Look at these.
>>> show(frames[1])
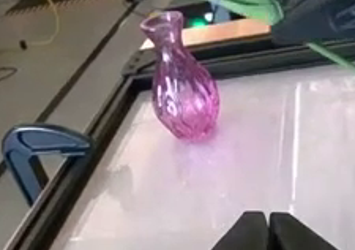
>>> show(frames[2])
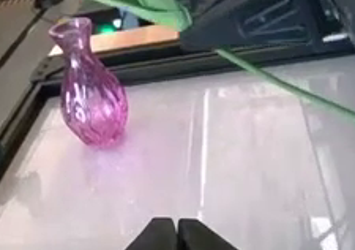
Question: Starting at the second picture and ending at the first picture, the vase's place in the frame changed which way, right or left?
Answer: right

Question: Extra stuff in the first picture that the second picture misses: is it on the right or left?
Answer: left

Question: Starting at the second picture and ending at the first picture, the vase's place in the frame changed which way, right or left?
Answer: right

